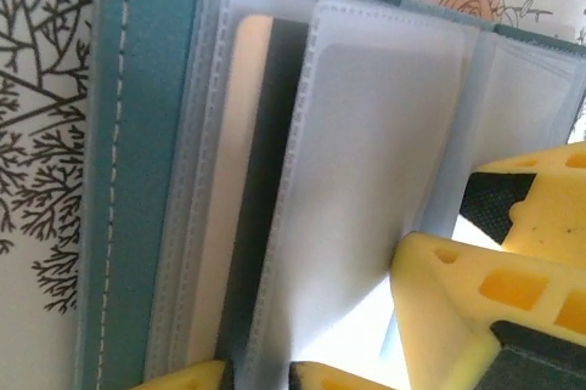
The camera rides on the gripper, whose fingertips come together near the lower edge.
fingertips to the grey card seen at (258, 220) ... 4 centimetres.
